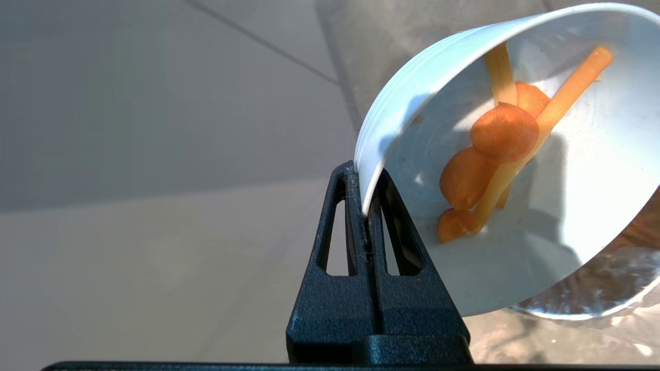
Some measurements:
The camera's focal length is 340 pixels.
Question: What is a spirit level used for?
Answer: A spirit level is used to check whether a surface is perfectly horizontal or vertical.

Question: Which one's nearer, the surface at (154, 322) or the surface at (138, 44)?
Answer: surface at (154, 322)

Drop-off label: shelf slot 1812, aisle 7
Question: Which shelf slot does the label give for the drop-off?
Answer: The label gives shelf slot 1812.

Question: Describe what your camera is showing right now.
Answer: My black gripper is holding a tilted white bowl-like container by its rim, with orange round slices and sticks that look like carrot inside, and part of another round container is visible at the lower right.

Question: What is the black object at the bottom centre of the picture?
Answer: It is your gripper, with its fingers closed on the rim of a white container.

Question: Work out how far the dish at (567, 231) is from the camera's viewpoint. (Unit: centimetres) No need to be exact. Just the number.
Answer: 17

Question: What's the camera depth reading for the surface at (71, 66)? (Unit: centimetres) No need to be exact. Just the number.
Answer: 21

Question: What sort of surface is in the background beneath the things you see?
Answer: A plain greyish floor or slab

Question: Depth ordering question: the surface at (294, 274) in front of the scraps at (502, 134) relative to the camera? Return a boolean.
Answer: false

